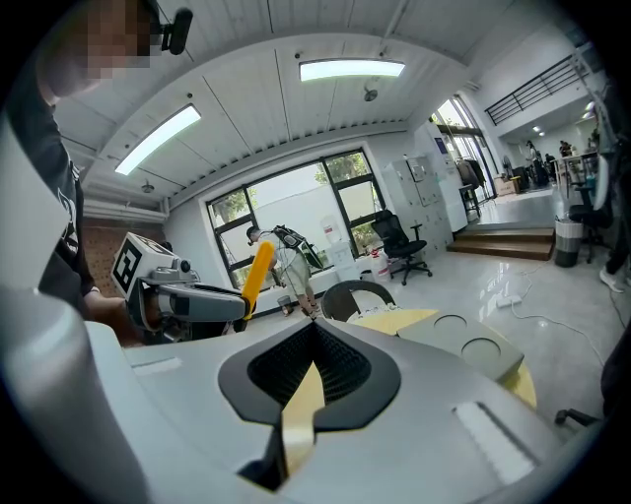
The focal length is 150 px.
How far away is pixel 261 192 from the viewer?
2.774m

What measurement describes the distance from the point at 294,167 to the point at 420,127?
328.3cm

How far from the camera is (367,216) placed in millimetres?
2926

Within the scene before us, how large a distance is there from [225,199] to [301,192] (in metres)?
1.602

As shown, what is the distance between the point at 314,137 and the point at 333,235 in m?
1.895

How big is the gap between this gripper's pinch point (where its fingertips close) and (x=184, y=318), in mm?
148

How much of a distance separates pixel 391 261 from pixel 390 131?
2733mm

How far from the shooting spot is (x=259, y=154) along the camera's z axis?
237.2 cm

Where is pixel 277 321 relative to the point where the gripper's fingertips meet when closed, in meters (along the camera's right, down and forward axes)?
(-0.626, 1.174, 2.135)

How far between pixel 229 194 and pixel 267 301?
7.487 ft

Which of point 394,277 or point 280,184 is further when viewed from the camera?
point 280,184

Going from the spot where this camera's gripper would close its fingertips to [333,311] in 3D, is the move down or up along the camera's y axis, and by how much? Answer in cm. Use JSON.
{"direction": "down", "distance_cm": 38.0}

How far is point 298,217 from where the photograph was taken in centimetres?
284.0

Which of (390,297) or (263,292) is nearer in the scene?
(390,297)

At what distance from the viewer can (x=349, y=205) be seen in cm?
291.1

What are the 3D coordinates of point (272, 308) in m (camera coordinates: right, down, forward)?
(-0.801, 1.142, 2.555)

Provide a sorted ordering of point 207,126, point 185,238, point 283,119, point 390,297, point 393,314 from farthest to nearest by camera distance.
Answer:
point 185,238, point 283,119, point 207,126, point 390,297, point 393,314

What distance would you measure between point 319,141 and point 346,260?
2218 millimetres

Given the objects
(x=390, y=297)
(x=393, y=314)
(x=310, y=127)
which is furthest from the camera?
(x=310, y=127)

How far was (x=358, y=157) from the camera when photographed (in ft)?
9.417

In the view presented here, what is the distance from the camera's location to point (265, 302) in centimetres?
254.6

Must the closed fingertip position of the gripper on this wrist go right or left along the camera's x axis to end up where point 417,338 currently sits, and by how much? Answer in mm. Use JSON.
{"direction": "right", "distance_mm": 247}

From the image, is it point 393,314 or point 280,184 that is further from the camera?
point 280,184

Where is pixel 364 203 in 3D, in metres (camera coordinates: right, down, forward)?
(0.991, -0.895, 2.933)

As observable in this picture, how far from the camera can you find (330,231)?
7.754 ft

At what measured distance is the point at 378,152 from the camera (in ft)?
8.503

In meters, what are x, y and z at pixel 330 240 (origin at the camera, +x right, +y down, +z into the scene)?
(0.233, -0.094, 2.381)
